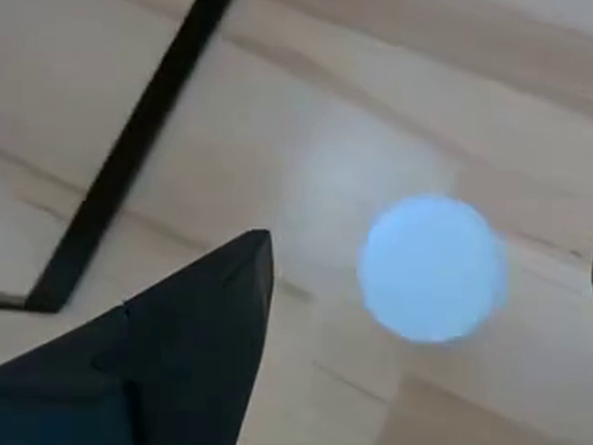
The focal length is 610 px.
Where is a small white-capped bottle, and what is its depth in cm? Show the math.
Position in the image: (430, 267)
Opposite edges: (432, 194), (432, 342)
Apparent size = 342 - 194 = 148 px
Real size ≈ 2.6 cm
Depth = focal length × real size / apparent size = 610 × 2.6 / 148 = 10.7 cm
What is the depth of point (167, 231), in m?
0.177
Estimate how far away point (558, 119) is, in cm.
17.7
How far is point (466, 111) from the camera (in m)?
0.180
